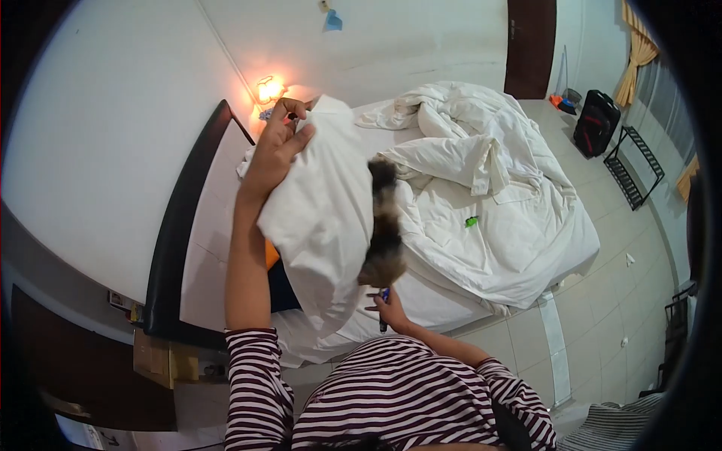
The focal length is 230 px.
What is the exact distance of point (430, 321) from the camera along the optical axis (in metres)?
0.798

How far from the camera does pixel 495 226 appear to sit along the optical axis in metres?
0.824

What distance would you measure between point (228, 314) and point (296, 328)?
686 millimetres

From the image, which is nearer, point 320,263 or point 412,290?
point 320,263

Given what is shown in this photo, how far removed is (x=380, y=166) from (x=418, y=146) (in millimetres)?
457

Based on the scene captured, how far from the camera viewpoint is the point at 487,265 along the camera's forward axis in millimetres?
782

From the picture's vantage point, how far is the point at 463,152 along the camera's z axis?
2.728 feet

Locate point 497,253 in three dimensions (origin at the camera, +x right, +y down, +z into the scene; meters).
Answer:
(0.570, 0.104, 0.776)

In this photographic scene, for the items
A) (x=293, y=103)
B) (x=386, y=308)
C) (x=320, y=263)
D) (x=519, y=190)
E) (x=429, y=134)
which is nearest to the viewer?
(x=293, y=103)

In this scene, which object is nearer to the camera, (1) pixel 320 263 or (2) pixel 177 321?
(1) pixel 320 263

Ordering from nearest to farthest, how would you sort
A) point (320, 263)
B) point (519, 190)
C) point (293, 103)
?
point (293, 103) < point (320, 263) < point (519, 190)

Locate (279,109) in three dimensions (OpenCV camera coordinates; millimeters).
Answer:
(-90, -147, 249)

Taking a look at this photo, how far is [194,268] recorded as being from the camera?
0.846 m

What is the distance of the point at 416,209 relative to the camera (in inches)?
36.67

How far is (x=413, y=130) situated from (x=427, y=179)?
0.462m

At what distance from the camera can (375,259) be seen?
1.816ft

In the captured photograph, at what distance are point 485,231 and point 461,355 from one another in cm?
60.5

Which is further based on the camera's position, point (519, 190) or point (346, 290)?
point (519, 190)

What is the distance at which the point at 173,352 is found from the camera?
0.870 m

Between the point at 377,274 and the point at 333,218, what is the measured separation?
0.258 metres

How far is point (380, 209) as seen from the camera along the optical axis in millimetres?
564

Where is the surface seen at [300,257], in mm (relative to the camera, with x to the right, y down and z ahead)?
(-79, 46, 347)

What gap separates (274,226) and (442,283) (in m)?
0.739
